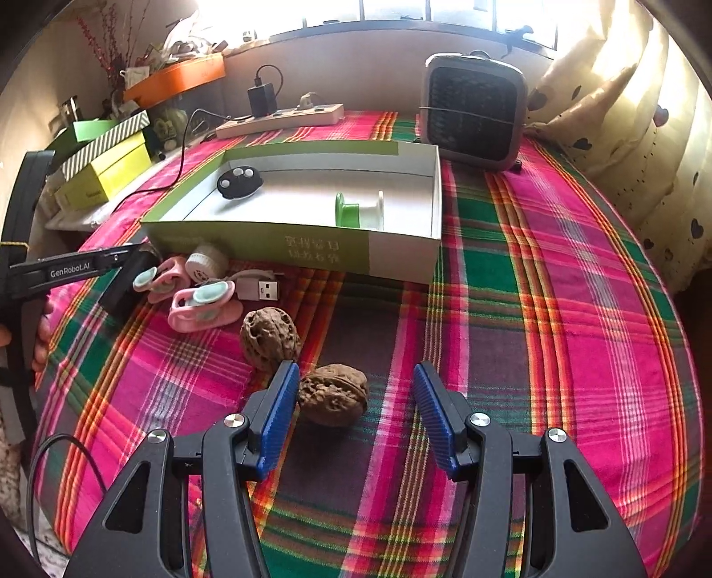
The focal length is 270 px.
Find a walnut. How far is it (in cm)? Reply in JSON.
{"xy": [332, 396], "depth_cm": 9.9}
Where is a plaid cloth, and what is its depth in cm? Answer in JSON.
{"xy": [545, 315], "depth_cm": 14.0}
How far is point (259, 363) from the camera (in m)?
0.123
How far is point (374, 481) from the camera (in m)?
0.096
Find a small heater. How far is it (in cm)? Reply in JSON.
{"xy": [473, 105], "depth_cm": 20.9}
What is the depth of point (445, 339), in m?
0.137
